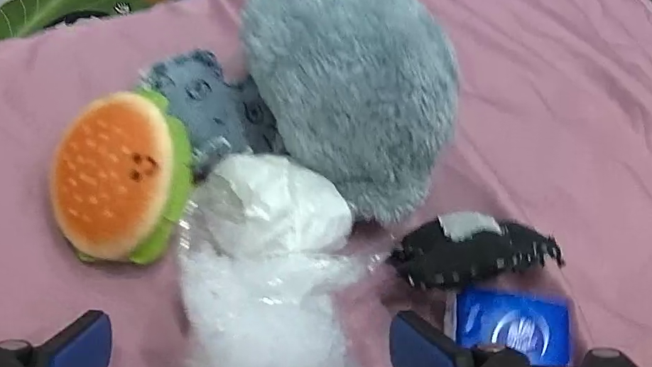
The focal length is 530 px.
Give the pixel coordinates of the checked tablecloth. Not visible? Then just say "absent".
absent

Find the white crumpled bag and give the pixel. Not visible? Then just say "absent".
(281,203)

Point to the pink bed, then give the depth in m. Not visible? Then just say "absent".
(615,117), 0.274m

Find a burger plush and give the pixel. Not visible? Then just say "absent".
(118,181)

